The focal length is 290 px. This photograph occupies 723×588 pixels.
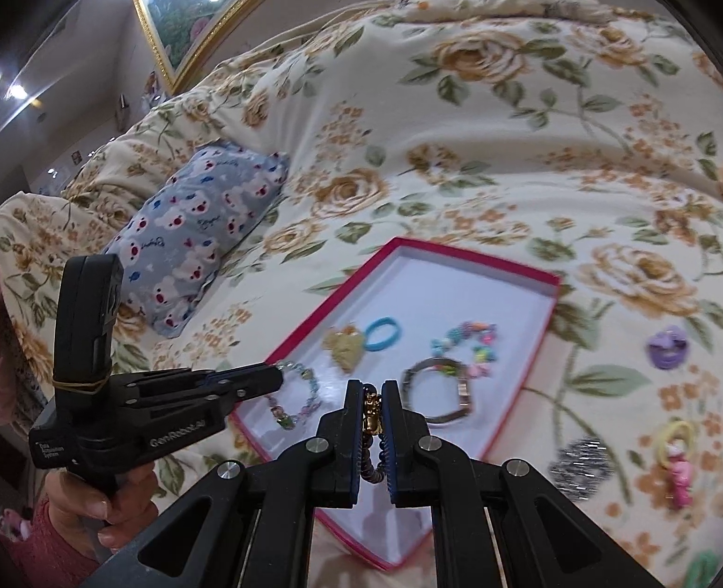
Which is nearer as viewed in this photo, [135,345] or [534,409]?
[534,409]

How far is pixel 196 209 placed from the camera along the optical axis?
1.878 ft

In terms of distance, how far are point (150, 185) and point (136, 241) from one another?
252 mm

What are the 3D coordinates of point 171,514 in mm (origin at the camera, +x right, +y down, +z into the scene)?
(-47, 52, 42)

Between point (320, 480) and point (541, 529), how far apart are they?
59 mm

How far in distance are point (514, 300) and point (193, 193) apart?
2.258 feet

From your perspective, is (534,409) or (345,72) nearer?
(534,409)

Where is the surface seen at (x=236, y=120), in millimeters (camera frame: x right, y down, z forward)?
(-391, -547, 721)

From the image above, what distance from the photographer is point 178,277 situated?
538 mm

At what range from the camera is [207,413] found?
11.9cm

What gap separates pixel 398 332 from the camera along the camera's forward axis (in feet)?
0.932

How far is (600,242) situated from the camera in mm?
259

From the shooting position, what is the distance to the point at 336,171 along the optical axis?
0.595 m

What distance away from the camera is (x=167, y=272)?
1.704 feet

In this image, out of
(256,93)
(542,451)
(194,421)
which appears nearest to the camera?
(194,421)

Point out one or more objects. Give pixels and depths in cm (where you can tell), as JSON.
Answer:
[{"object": "yellow-and-pink hair tie", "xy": [676, 454]}, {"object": "bed", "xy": [504, 132], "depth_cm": 39.8}]

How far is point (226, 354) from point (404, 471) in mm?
390

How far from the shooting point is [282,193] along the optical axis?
724 millimetres
